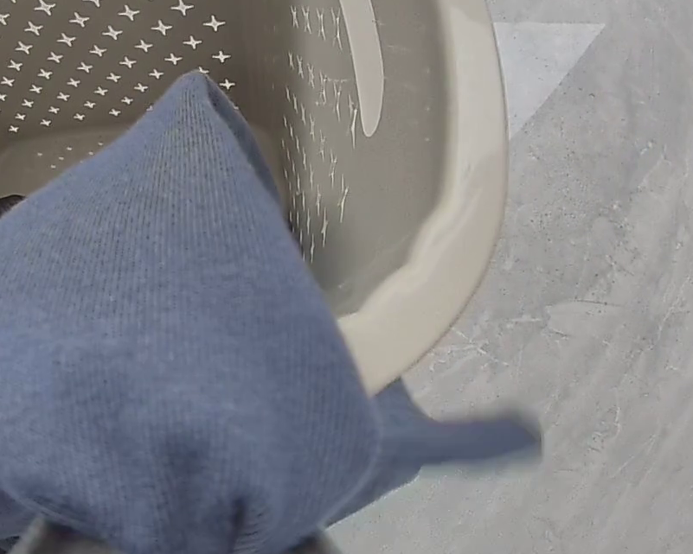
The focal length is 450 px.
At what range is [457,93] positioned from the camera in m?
0.068

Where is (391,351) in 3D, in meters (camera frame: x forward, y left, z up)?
(0.061, -0.006, -0.010)

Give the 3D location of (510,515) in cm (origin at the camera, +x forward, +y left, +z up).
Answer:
(40.9, -15.6, -21.2)

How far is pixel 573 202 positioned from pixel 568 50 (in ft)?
0.633

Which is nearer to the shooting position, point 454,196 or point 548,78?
point 454,196

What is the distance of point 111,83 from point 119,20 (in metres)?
0.084

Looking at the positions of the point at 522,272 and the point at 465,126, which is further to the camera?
the point at 522,272

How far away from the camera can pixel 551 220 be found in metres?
0.461

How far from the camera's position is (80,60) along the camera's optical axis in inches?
11.19

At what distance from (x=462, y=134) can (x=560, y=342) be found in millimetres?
425

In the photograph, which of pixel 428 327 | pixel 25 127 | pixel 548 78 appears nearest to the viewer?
pixel 428 327

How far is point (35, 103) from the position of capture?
32.4 centimetres

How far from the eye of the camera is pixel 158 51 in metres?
0.292

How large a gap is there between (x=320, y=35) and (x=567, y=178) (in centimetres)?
39.1

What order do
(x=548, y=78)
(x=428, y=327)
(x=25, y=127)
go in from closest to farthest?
(x=428, y=327), (x=25, y=127), (x=548, y=78)

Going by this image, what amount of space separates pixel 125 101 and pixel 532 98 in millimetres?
431

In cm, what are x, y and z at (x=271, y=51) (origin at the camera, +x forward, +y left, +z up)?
(28.2, 4.4, 15.2)

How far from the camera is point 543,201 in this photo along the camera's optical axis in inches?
18.29

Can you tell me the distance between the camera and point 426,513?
1.309 ft

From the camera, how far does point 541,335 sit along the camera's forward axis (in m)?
0.439

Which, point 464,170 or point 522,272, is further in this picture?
point 522,272

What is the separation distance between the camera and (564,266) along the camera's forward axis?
45.5cm

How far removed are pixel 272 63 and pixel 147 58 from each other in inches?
4.14
